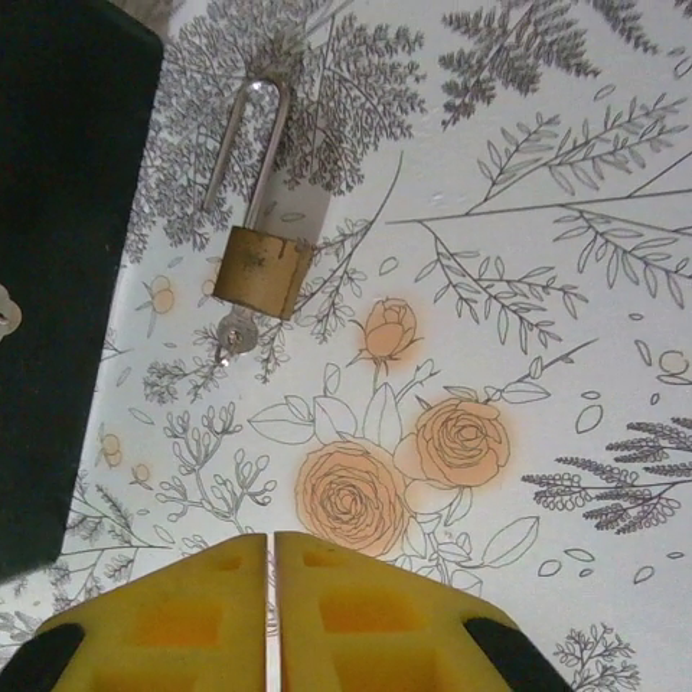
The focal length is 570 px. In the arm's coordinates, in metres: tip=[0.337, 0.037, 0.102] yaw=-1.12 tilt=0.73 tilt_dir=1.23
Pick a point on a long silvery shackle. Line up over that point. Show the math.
Long silvery shackle: pixel (271, 153)
Spot straight below the gripper: (428, 476)
Gap right in the picture ≈ -0.049 m
Gap up in the picture ≈ 0.108 m
Picture right, in the arm's axes = (cos(yaw), sin(yaw)) = (cos(-1.12), sin(-1.12)) = (0.436, -0.900)
Picture up, in the arm's axes = (-sin(yaw), cos(yaw)) = (0.900, 0.436)
Move = gap right * picture right + gap up * picture up = -0.049 * (0.436, -0.900) + 0.108 * (0.900, 0.436) = (0.076, 0.091) m
Target = tip + move = (0.337, 0.037) + (0.076, 0.091) = (0.413, 0.128) m
Length of the move = sqrt(0.076^2 + 0.091^2) = 0.119 m
Lined up before moving (within 0.02 m)? 0.119 >= 0.02, so no
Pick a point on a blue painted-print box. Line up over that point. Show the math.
Blue painted-print box: pixel (0, 289)
Spot straight below the gripper: (428, 476)
Gap right in the picture ≈ -0.122 m
Gap up in the picture ≈ 0.061 m
Picture right, in the arm's axes = (cos(yaw), sin(yaw)) = (cos(-1.12), sin(-1.12)) = (0.436, -0.900)
Picture up, in the arm's axes = (-sin(yaw), cos(yaw)) = (0.900, 0.436)
Move = gap right * picture right + gap up * picture up = -0.122 * (0.436, -0.900) + 0.061 * (0.900, 0.436) = (0.002, 0.136) m
Target = tip + move = (0.337, 0.037) + (0.002, 0.136) = (0.339, 0.173) m
Length of the move = sqrt(0.002^2 + 0.136^2) = 0.136 m
Lined up before moving (within 0.02 m)? 0.136 >= 0.02, so no
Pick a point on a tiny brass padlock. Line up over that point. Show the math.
Tiny brass padlock: pixel (260, 271)
Spot straight below the gripper: (428, 476)
Gap right in the picture ≈ -0.048 m
Gap up in the picture ≈ 0.066 m
Picture right, in the arm's axes = (cos(yaw), sin(yaw)) = (cos(-1.12), sin(-1.12)) = (0.436, -0.900)
Picture up, in the arm's axes = (-sin(yaw), cos(yaw)) = (0.900, 0.436)
Move = gap right * picture right + gap up * picture up = -0.048 * (0.436, -0.900) + 0.066 * (0.900, 0.436) = (0.038, 0.072) m
Target = tip + move = (0.337, 0.037) + (0.038, 0.072) = (0.375, 0.109) m
Length of the move = sqrt(0.038^2 + 0.072^2) = 0.081 m
Lined up before moving (within 0.02 m)? 0.081 >= 0.02, so no
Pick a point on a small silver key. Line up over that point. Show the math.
Small silver key: pixel (235, 338)
Spot straight below the gripper: (428, 476)
Gap right in the picture ≈ -0.068 m
Gap up in the picture ≈ 0.045 m
Picture right, in the arm's axes = (cos(yaw), sin(yaw)) = (cos(-1.12), sin(-1.12)) = (0.436, -0.900)
Picture up, in the arm's axes = (-sin(yaw), cos(yaw)) = (0.900, 0.436)
Move = gap right * picture right + gap up * picture up = -0.068 * (0.436, -0.900) + 0.045 * (0.900, 0.436) = (0.011, 0.081) m
Target = tip + move = (0.337, 0.037) + (0.011, 0.081) = (0.348, 0.118) m
Length of the move = sqrt(0.011^2 + 0.081^2) = 0.082 m
Lined up before moving (within 0.02 m)? 0.082 >= 0.02, so no
